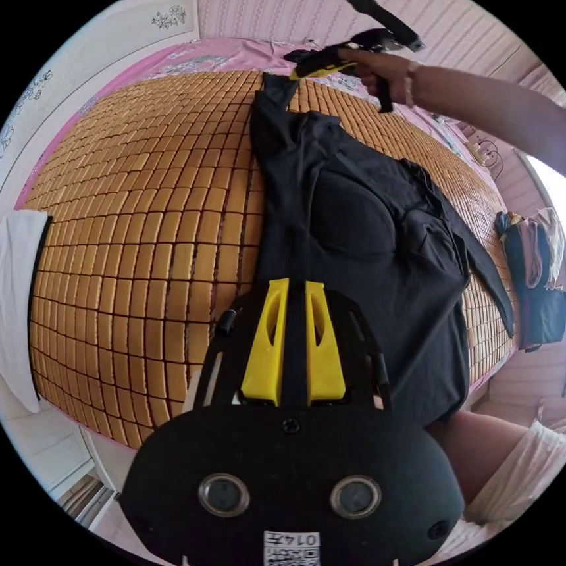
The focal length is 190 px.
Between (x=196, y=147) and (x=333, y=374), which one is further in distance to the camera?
(x=196, y=147)

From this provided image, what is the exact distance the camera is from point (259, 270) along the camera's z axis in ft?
0.662

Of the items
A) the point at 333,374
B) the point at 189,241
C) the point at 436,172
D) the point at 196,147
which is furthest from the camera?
the point at 436,172

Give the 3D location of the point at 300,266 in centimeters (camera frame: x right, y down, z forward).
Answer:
(2.0, -1.8, 20.8)

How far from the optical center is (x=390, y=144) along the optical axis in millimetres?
357

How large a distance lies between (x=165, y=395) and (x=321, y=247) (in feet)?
0.817

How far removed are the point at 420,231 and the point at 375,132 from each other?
1.122ft

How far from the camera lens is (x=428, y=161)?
0.390 metres

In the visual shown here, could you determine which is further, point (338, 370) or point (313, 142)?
point (313, 142)

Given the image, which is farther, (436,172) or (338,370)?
(436,172)

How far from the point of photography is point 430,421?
0.203 meters

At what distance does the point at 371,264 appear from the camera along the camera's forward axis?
22.7 centimetres

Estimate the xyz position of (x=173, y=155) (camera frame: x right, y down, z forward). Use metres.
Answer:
(-0.182, -0.204, 0.229)

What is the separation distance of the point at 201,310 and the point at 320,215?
7.15 inches

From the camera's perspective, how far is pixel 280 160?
0.778 feet

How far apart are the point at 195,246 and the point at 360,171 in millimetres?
286

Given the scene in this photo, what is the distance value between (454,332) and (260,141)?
0.476m

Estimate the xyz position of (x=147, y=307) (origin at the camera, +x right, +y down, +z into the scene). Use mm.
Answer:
(-154, 27, 178)

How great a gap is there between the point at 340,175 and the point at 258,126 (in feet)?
0.561

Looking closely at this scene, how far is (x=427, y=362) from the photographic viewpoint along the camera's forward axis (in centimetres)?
21.8

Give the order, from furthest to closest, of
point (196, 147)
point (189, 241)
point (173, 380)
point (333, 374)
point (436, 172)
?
point (436, 172), point (196, 147), point (189, 241), point (173, 380), point (333, 374)

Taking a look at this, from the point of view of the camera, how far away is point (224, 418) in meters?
0.049

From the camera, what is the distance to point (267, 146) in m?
0.244
